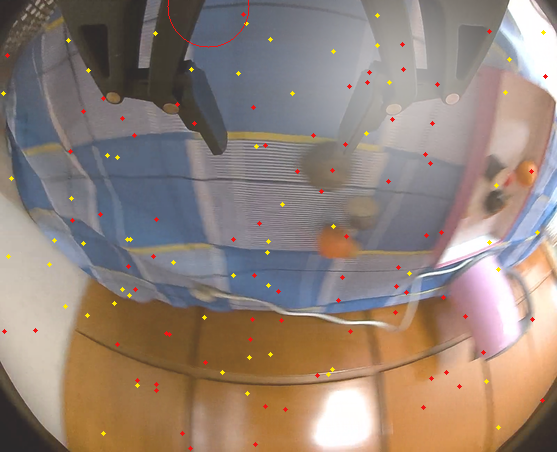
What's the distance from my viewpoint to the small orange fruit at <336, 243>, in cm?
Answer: 21.8
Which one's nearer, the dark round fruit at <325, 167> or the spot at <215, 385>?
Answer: dark round fruit at <325, 167>
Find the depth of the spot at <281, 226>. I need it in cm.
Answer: 23.9
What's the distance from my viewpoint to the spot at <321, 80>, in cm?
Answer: 13.2
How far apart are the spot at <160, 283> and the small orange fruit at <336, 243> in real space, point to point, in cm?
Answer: 32.3
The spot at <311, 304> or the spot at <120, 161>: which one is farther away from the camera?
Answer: spot at <311, 304>
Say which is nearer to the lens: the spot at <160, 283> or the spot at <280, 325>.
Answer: spot at <160, 283>
